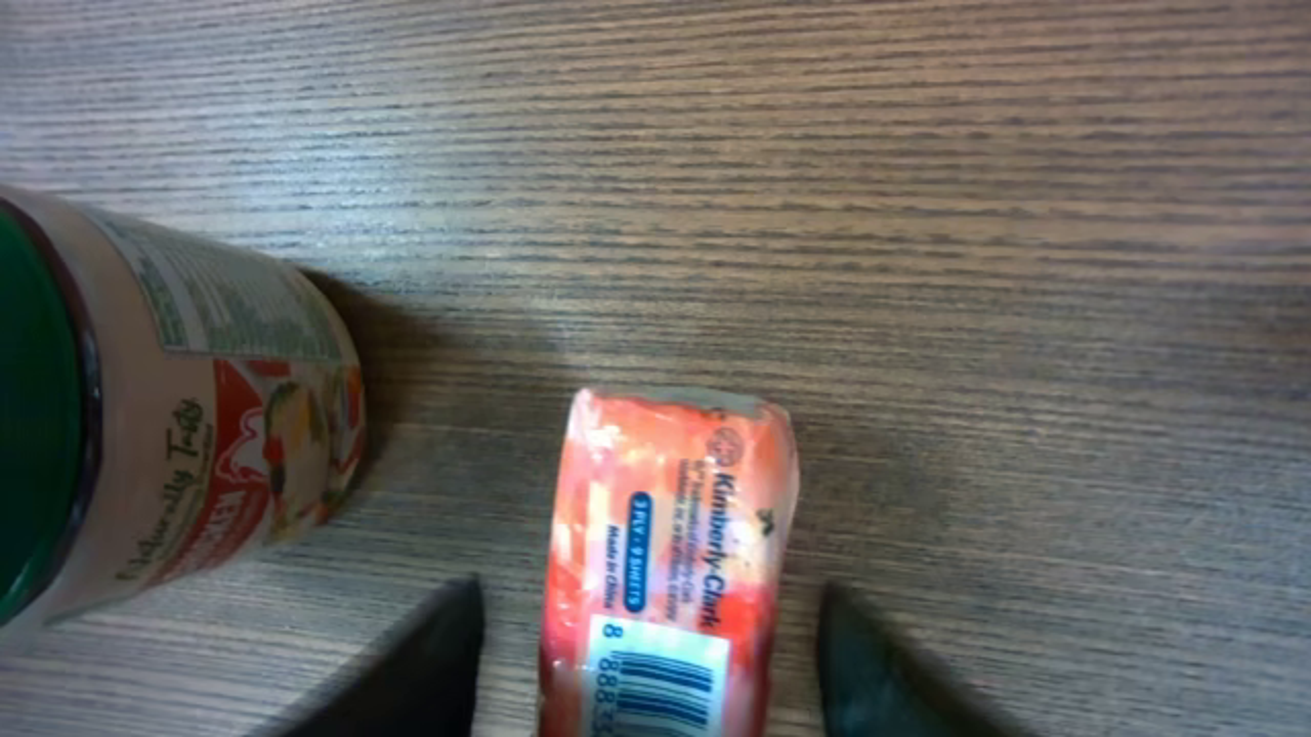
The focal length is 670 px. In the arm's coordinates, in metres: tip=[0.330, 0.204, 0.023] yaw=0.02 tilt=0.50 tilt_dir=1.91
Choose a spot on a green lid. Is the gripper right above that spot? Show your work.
Green lid: pixel (37, 340)
Spot straight below the gripper: (647, 610)
Gap right in the picture ≈ -0.068 m
Gap up in the picture ≈ 0.036 m
Picture right, in the arm's axes = (cos(yaw), sin(yaw)) = (cos(0.02), sin(0.02)) = (1.000, 0.020)
Picture up, in the arm's axes = (-sin(yaw), cos(yaw)) = (-0.020, 1.000)
Move = gap right * picture right + gap up * picture up = -0.068 * (1.000, 0.020) + 0.036 * (-0.020, 1.000) = (-0.069, 0.035) m
New position = tip + move = (0.330, 0.204) + (-0.069, 0.035) = (0.261, 0.239) m
Length of the move = sqrt((-0.069)^2 + 0.035^2) = 0.077 m
Lined up (within 0.02 m)? 0.077 >= 0.02, so no
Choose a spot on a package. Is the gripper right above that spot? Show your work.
Package: pixel (677, 494)
Spot straight below the gripper: (647, 610)
Gap right in the picture ≈ 0.006 m
Gap up in the picture ≈ 0.019 m
Picture right, in the arm's axes = (cos(yaw), sin(yaw)) = (cos(0.02), sin(0.02)) = (1.000, 0.020)
Picture up, in the arm's axes = (-sin(yaw), cos(yaw)) = (-0.020, 1.000)
Move = gap right * picture right + gap up * picture up = 0.006 * (1.000, 0.020) + 0.019 * (-0.020, 1.000) = (0.006, 0.019) m
New position = tip + move = (0.330, 0.204) + (0.006, 0.019) = (0.336, 0.223) m
Length of the move = sqrt(0.006^2 + 0.019^2) = 0.01992 m
Lined up (within 0.02 m)? 0.01992 < 0.02, so yes
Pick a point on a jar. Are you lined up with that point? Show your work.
Jar: pixel (185, 387)
Spot straight below the gripper: (647, 610)
Gap right in the picture ≈ -0.066 m
Gap up in the picture ≈ 0.031 m
Picture right, in the arm's axes = (cos(yaw), sin(yaw)) = (cos(0.02), sin(0.02)) = (1.000, 0.020)
Picture up, in the arm's axes = (-sin(yaw), cos(yaw)) = (-0.020, 1.000)
Move = gap right * picture right + gap up * picture up = -0.066 * (1.000, 0.020) + 0.031 * (-0.020, 1.000) = (-0.067, 0.030) m
New position = tip + move = (0.330, 0.204) + (-0.067, 0.030) = (0.263, 0.234) m
Length of the move = sqrt((-0.067)^2 + 0.030^2) = 0.073 m
Lined up (within 0.02 m)? 0.073 >= 0.02, so no
